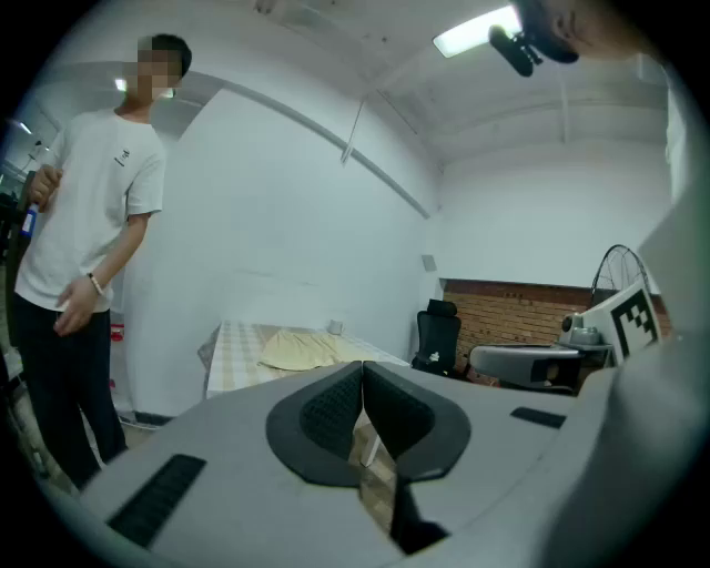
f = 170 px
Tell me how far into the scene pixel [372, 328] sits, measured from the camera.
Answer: 1.42 metres
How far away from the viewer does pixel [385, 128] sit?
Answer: 1.30 metres
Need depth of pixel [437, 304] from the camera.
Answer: 1.71 metres
